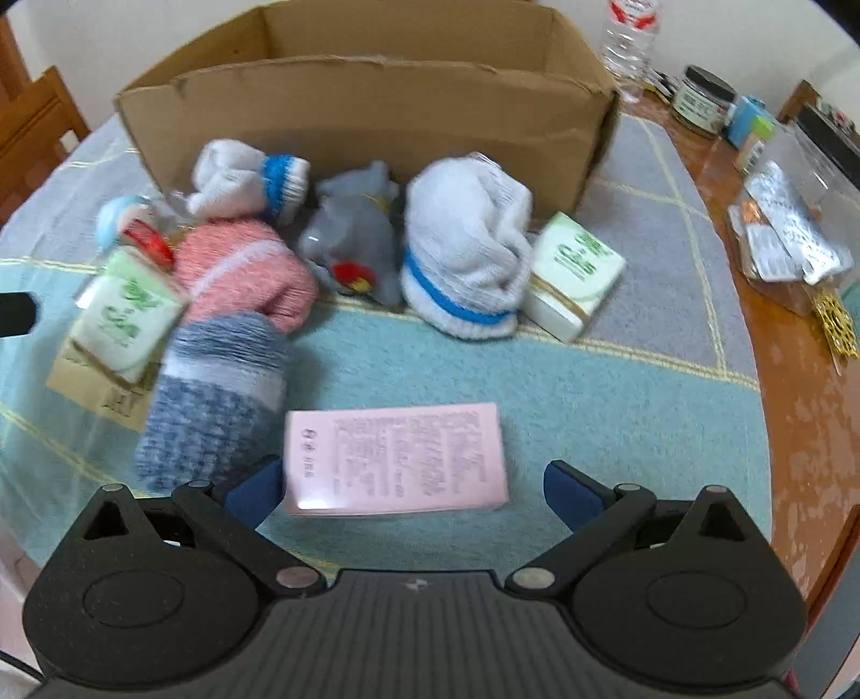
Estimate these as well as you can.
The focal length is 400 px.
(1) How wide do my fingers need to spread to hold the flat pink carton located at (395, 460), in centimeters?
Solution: approx. 3.3 cm
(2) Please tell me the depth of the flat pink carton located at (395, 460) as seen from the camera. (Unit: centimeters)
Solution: approx. 11.8 cm
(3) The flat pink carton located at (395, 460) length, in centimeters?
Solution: approx. 6.8 cm
